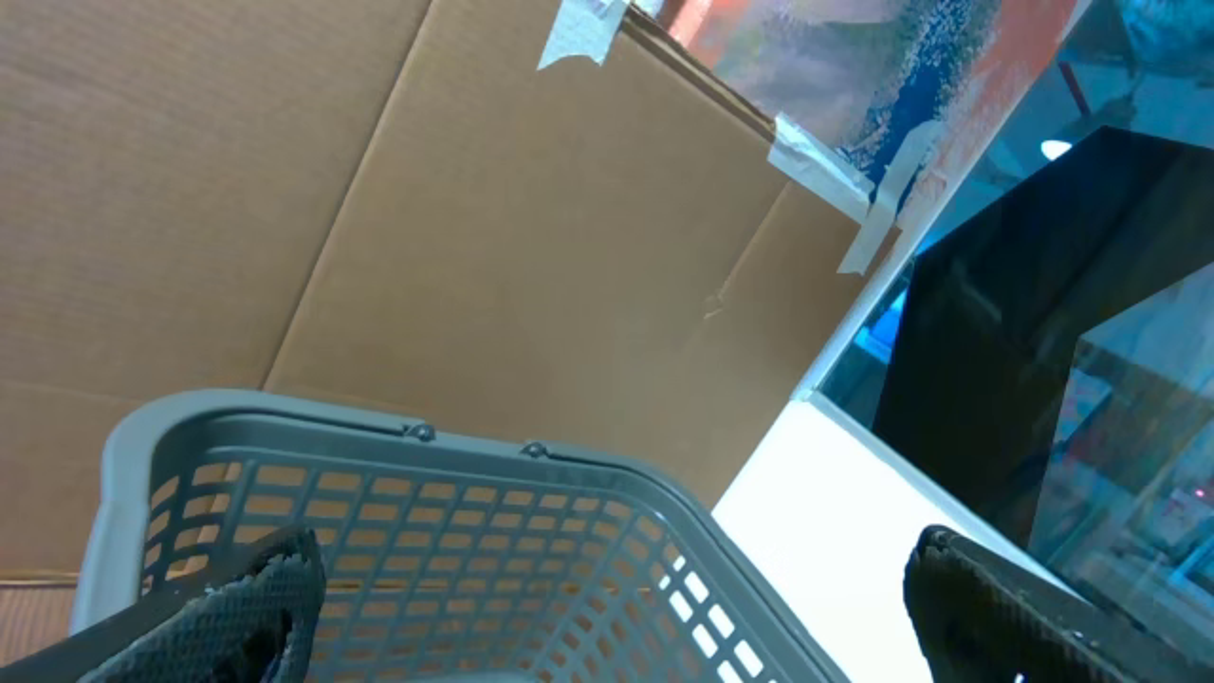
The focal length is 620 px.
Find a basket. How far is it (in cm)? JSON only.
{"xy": [528, 566], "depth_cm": 53.4}
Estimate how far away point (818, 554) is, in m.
0.751
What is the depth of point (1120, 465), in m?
0.579
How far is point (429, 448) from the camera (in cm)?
41.2
